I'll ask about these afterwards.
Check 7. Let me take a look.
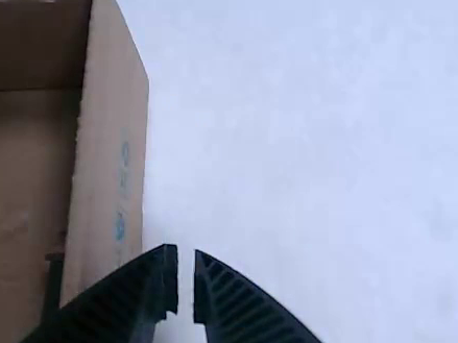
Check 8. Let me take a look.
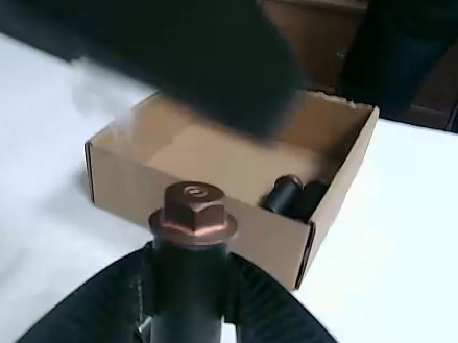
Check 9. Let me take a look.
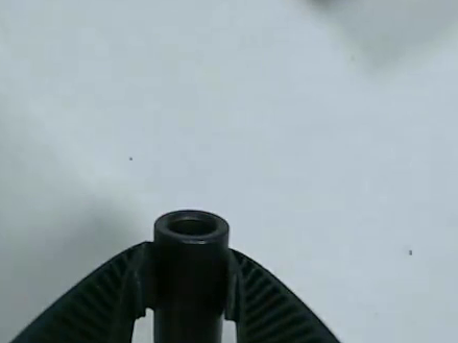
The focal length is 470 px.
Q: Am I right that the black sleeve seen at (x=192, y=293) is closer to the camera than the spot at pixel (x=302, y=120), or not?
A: yes
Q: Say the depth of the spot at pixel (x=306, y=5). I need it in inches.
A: Approximately 6.9in.
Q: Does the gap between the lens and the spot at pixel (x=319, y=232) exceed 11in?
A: no
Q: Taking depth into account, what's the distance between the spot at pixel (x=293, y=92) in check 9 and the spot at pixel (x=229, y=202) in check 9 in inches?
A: Somewhere around 1.9in.
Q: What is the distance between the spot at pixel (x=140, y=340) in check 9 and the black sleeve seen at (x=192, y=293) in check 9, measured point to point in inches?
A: It's about 3.0in.
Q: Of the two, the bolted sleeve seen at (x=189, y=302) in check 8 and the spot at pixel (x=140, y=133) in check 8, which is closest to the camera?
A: Going with the bolted sleeve seen at (x=189, y=302) in check 8.
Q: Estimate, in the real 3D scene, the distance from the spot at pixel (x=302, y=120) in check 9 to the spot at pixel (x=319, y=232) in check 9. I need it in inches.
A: Looks like 1.7in.
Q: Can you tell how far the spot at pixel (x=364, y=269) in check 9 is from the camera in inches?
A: Maybe 7.4in.
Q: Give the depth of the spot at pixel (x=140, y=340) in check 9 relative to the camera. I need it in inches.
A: About 7.4in from the camera.
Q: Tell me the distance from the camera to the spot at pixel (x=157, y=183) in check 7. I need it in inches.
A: Looks like 6.4in.
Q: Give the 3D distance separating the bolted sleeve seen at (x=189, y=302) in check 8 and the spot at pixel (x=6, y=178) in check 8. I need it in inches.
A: Somewhere around 10.6in.
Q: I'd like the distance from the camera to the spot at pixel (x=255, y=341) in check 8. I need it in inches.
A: The depth is 3.7in.
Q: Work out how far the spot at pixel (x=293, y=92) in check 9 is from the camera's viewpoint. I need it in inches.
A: Roughly 7.0in from the viewpoint.
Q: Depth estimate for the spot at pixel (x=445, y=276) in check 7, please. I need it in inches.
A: Estimated at 5.7in.
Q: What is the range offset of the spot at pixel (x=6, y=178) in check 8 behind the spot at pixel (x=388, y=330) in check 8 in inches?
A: 3.3in more distance.
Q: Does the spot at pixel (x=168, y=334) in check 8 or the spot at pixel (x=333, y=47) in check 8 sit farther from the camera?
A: The spot at pixel (x=333, y=47) in check 8, I'd say.
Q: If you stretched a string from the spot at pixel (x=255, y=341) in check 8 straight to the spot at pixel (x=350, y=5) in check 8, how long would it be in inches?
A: Around 43.6in.
